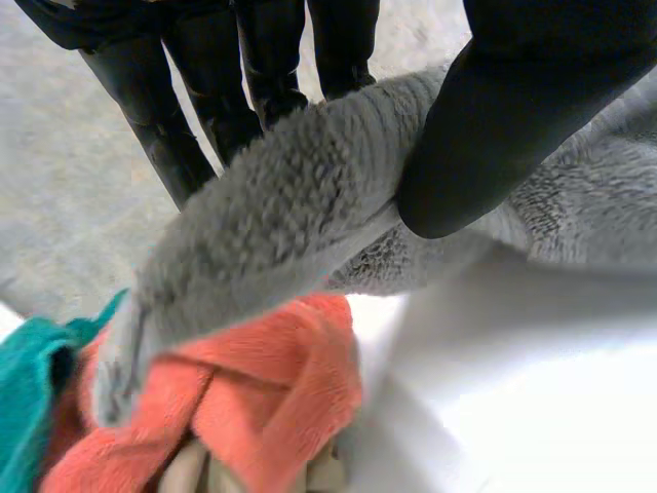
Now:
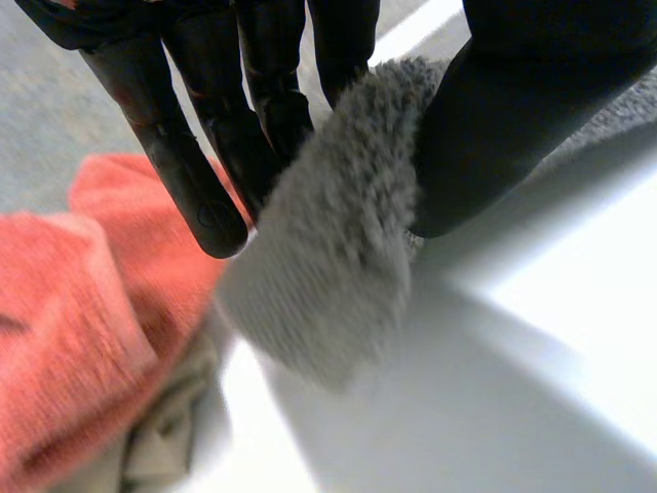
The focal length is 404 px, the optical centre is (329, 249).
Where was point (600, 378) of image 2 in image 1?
out of view
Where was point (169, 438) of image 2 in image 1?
[336, 458]
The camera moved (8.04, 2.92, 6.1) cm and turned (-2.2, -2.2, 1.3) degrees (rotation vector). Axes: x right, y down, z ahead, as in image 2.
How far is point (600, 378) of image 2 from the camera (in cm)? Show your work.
Same point in image 1: out of view, so can't triangulate
Depth ≈ 10.7 cm
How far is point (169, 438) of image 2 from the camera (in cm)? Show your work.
Same point in image 1: (336, 458)
Lens distortion: small
Without the rotation = (336, 458) rotated by (2.2, 2.2, -1.3) degrees = (356, 439)
Disparity in x = 356 − 169 = 187 px
Pixels from centre = 356 − 329 = 27 px
Depth = (focal length × move right − pixels from centre × move ahead) / disparity = (404 × 8.04 − 27 × 6.1) / 187 = (3248.16 − 164.7) / 187 = 3083.46 / 187 = 16.5 cm
